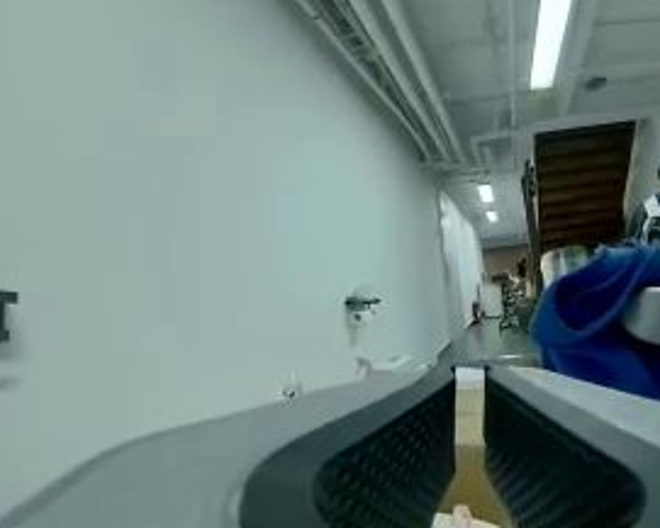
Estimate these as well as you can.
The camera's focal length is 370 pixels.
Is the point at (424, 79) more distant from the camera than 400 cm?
No.
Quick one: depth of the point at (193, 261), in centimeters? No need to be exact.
Around 122 cm.
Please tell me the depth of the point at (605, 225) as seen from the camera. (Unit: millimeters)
Around 3527 mm.
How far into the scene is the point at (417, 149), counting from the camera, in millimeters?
Around 3795 mm.
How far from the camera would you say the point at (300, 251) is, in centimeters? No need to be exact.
Around 177 cm.
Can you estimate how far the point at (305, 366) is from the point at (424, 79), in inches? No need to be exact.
Around 77 in.
